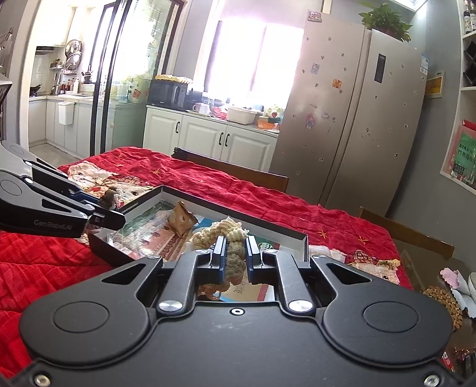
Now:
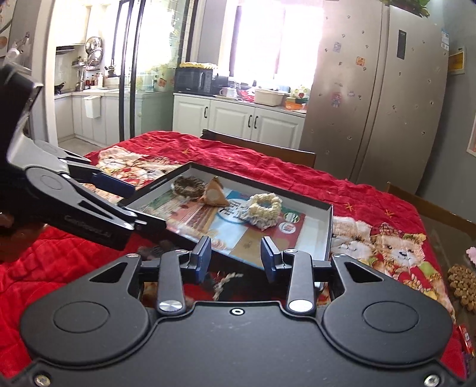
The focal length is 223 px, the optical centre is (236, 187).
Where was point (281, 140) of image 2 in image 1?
[251, 159]
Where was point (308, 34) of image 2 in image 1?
[286, 54]
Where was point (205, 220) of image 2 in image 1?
[178, 250]
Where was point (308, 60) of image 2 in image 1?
[283, 80]
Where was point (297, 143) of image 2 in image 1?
[267, 164]
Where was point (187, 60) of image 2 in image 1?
[163, 73]
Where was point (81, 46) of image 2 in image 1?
[61, 49]
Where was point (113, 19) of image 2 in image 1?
[96, 24]
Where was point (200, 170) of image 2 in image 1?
[171, 194]
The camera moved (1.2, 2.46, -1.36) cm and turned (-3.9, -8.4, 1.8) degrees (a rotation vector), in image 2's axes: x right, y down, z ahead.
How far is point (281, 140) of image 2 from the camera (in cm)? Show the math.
In image 1: (251, 159)
Lens distortion: small
With the camera's turn undone = (251, 159) rotated by (3.9, 8.4, -1.8) degrees = (284, 142)
Parallax in x = 284 − 281 = 3 px, too small to triangulate
Depth ≈ 181.3 cm
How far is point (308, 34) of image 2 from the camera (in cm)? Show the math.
In image 1: (286, 54)
Lens distortion: too large to triangulate
Depth ≈ 172.5 cm
